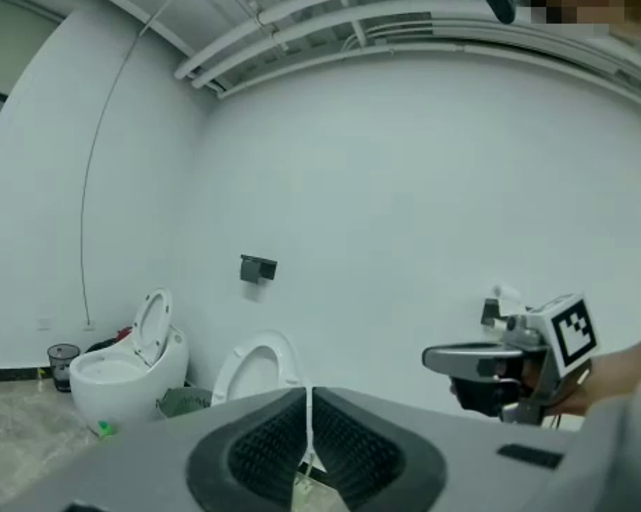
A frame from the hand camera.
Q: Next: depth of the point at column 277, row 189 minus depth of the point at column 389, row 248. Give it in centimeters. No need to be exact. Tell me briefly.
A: 30 cm behind.
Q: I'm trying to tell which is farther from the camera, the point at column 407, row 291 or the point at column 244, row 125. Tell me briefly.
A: The point at column 244, row 125 is the more distant one.
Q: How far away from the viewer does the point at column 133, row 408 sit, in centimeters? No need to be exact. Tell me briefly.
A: About 63 cm.
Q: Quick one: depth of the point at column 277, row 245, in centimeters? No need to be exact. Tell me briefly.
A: Around 112 cm.
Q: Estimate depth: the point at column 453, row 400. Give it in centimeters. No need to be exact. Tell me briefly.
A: I'd say 66 cm.
